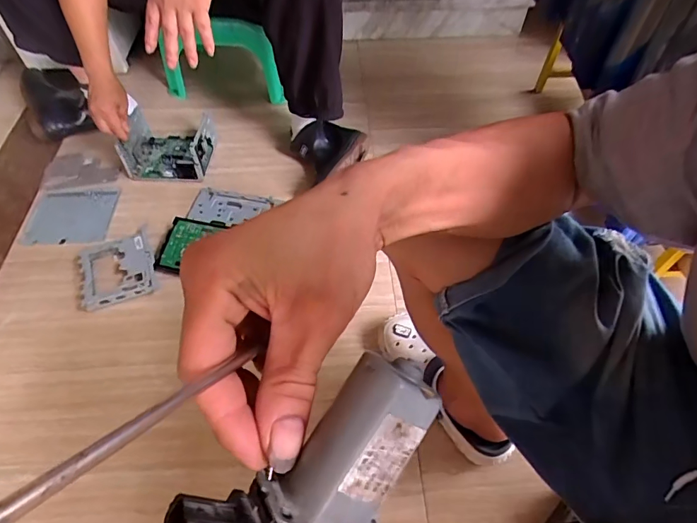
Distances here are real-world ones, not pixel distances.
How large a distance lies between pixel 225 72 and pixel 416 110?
0.504m

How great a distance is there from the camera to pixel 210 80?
1.198 meters

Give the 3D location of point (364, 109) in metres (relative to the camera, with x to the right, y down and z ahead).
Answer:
(0.038, -0.367, 1.043)

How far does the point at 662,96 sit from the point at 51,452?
0.859 meters

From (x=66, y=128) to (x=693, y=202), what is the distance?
114.9 centimetres

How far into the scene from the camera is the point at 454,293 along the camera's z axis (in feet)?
1.267

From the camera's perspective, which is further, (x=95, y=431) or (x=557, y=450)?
(x=95, y=431)

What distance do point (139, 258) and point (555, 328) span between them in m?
0.739

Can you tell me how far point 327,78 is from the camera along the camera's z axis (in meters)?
0.741

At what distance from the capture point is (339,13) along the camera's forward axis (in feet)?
1.959

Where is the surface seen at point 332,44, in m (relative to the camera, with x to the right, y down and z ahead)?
(-0.024, -0.332, 0.660)

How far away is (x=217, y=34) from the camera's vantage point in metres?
0.987

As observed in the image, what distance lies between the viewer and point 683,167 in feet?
0.825

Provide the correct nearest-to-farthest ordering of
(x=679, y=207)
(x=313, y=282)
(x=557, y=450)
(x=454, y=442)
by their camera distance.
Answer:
1. (x=313, y=282)
2. (x=679, y=207)
3. (x=557, y=450)
4. (x=454, y=442)

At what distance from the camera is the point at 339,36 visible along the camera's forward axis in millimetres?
642

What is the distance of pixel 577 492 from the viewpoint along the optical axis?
1.270 ft

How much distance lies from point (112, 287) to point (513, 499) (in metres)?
0.786

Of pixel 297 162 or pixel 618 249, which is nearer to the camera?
pixel 618 249

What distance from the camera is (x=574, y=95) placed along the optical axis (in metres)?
1.168

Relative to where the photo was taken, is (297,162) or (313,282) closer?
(313,282)

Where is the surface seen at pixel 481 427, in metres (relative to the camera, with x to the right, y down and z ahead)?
(0.192, 0.240, 0.625)

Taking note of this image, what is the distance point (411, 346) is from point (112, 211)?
679 mm

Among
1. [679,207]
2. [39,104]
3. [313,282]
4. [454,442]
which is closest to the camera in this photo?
[313,282]
